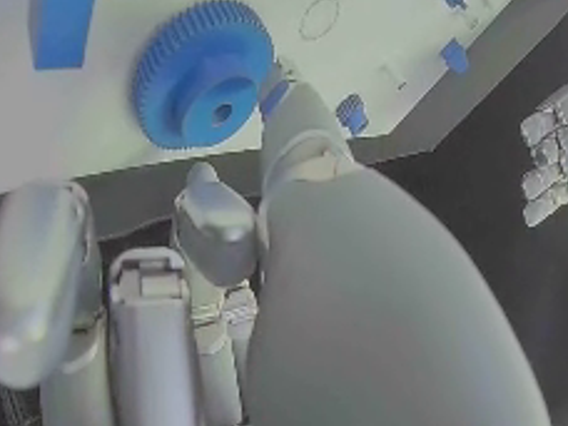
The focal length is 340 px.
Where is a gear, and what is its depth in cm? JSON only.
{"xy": [200, 73], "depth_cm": 11.5}
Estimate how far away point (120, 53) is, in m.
0.104
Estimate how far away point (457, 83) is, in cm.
42.0
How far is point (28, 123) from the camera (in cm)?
9.6
